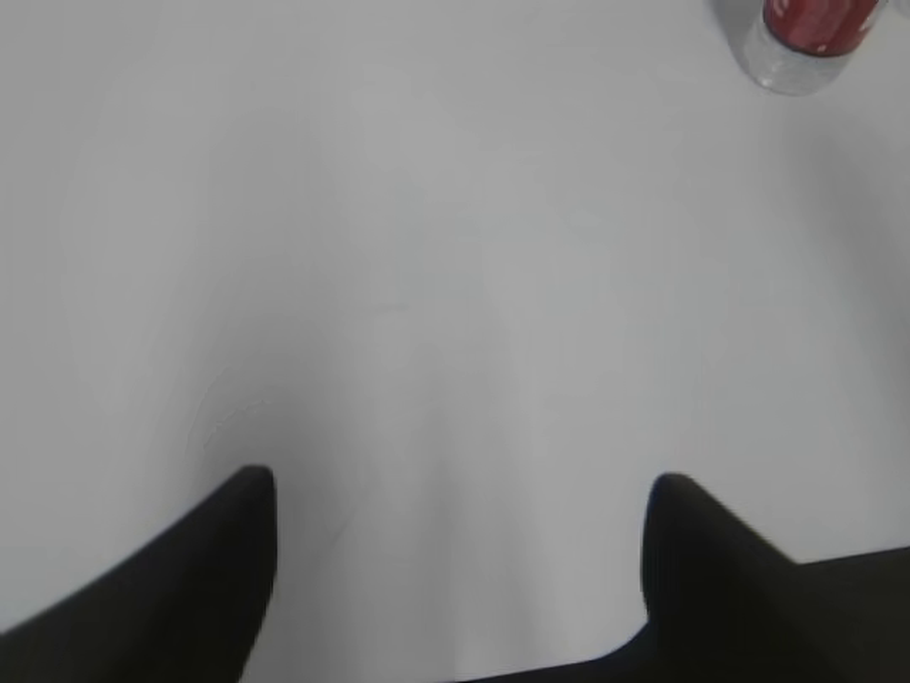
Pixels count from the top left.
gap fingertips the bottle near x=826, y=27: 36.1 centimetres.
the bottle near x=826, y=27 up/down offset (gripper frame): Up: 8.8 centimetres.
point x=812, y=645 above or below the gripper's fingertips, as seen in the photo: Below.
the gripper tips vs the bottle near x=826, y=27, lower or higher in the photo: Lower.
